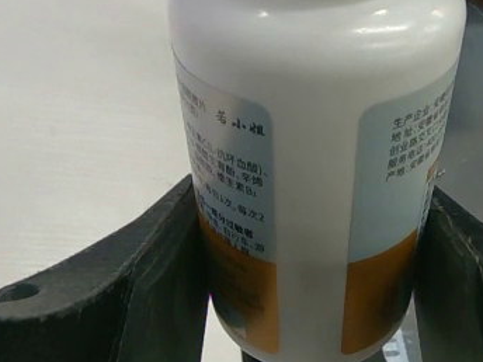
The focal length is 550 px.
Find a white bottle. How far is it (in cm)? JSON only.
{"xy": [316, 10], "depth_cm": 7.6}
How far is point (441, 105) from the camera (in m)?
0.093
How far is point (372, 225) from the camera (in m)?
0.098
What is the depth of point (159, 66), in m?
0.526
